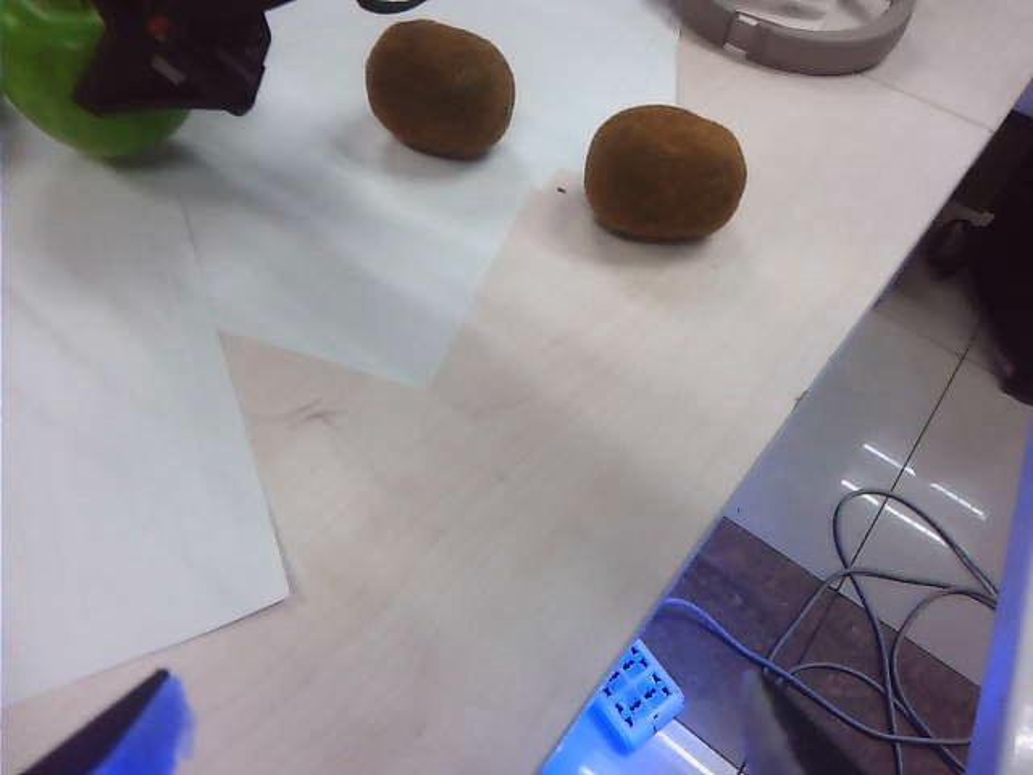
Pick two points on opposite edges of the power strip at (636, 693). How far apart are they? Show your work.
Physical span ≈ 10.2 cm
Edge pixels: (604, 719), (665, 671)
Span in pixels = sqrt((665 - 604)^2 + (719 - 671)^2) = 78 px
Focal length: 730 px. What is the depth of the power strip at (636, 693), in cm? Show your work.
Depth = focal length * physical span / span in pixels = 730 * 10.2 / 78 = 95.5 cm
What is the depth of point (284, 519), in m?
0.24
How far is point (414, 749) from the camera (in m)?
0.20
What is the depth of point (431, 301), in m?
0.31
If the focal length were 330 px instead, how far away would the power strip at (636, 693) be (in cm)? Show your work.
Depth = focal length * physical span / span in pixels = 330 * 10.2 / 78 = 43.2 cm
